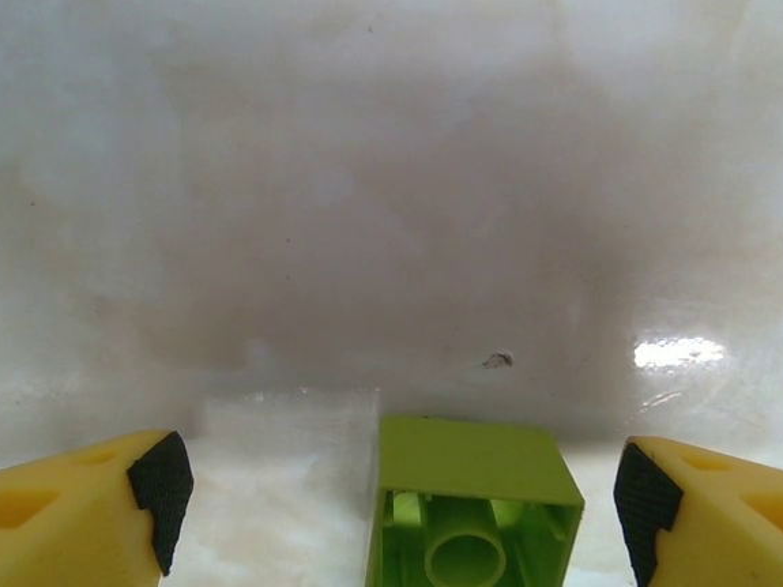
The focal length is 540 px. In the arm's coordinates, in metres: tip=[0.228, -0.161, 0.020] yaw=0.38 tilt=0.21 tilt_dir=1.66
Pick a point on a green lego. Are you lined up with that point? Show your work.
Green lego: at (480, 504)
Where the gripper would land: (401, 460)
Error right in the image ≈ 0.012 m
Error up in the image ≈ -0.004 m
Image right, in the arm's axes = (cos(yaw), sin(yaw)) = (cos(0.38), sin(0.38)) = (0.929, 0.371)
Image up, in the arm's axes = (-sin(yaw), cos(yaw)) = (-0.371, 0.929)
Move = error right × image right + error up × image up = 0.012 × (0.929, 0.371) + (-0.004) × (-0.371, 0.929) = (0.013, 0.001) m
New position = tip + move = (0.228, -0.161) + (0.013, 0.001) = (0.241, -0.160) m
Length of the move = √(0.013² + 0.001²) = 0.013 m
Lined up (within 0.02 m)? 0.013 < 0.02, so yes
